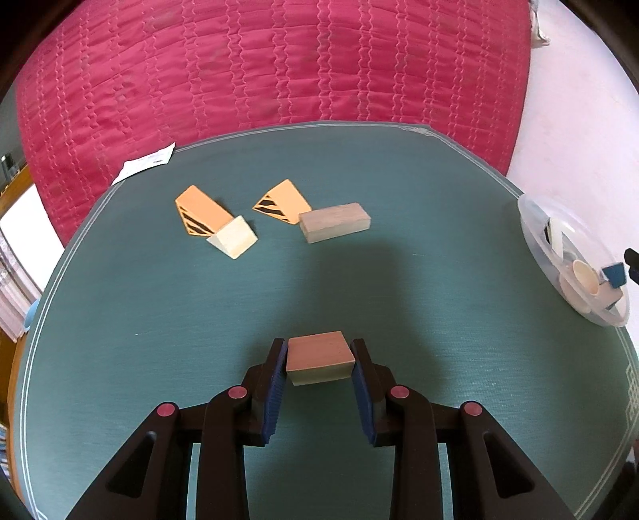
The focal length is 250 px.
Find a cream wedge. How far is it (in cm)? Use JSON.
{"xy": [234, 239], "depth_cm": 19.9}
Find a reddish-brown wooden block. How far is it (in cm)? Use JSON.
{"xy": [319, 353], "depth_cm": 11.1}
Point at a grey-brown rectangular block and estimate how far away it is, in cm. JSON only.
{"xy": [335, 222], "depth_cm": 20.9}
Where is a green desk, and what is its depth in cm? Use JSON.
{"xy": [119, 360], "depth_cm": 13.5}
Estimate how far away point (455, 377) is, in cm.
13.3
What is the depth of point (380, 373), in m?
0.093
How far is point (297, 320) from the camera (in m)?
0.163
